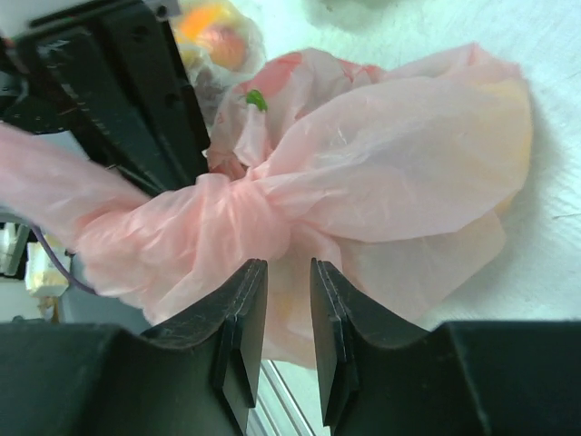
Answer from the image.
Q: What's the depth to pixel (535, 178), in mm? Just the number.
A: 251
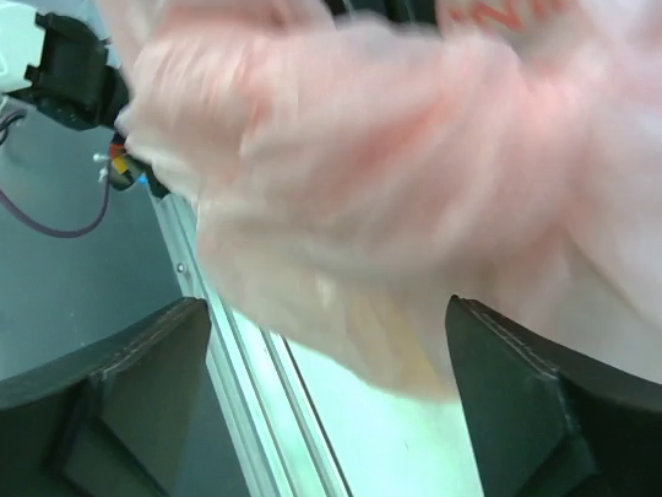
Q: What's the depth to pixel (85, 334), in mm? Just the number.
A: 560
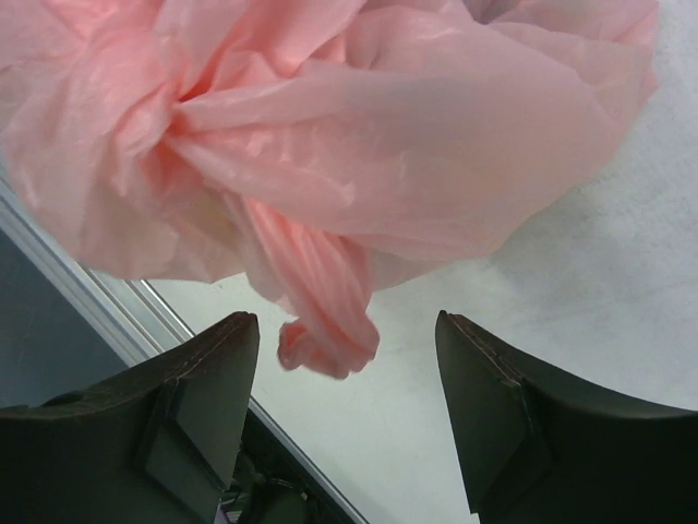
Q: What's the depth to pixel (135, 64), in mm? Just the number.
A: 94
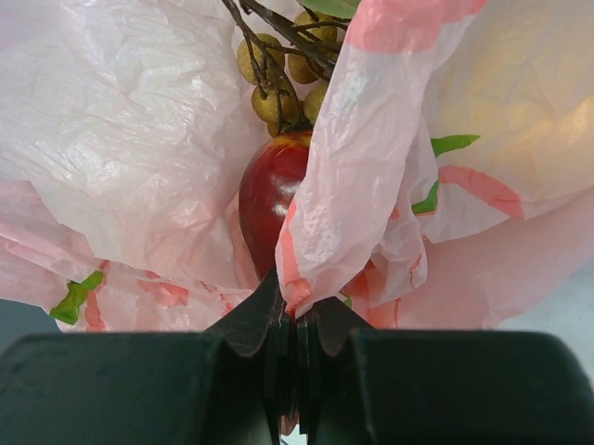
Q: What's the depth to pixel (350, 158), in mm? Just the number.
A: 97
